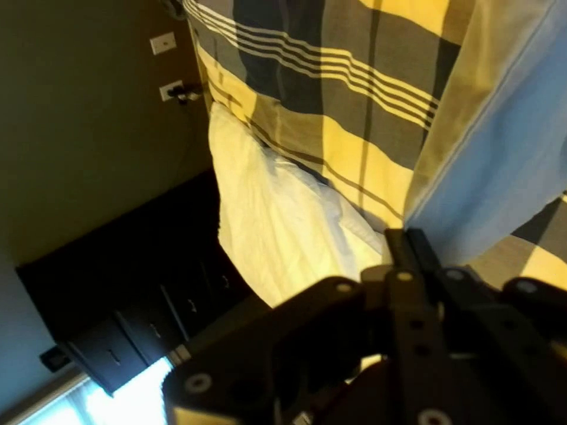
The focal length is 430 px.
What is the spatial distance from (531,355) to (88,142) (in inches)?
79.50

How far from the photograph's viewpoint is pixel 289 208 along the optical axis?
68.2 centimetres

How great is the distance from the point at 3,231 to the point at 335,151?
5.776 feet

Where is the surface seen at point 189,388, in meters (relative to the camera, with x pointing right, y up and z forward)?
(-0.018, -0.034, 0.086)

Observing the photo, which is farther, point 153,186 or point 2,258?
point 153,186

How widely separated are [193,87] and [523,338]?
6.921 feet

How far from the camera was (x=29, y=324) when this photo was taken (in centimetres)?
216.8

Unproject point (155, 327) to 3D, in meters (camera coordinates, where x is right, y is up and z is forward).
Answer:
(-0.651, -0.588, 2.283)

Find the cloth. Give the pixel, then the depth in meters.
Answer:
(502, 159), 0.160 meters

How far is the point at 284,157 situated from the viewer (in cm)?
68.6

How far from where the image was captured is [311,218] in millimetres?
648

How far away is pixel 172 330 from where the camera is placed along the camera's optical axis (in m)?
2.39

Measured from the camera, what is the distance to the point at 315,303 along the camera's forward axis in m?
0.11

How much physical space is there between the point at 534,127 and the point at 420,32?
0.27m

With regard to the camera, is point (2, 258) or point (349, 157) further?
point (2, 258)

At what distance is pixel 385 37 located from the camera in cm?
42.4

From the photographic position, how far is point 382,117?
0.48 metres

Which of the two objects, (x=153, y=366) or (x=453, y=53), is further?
(x=153, y=366)
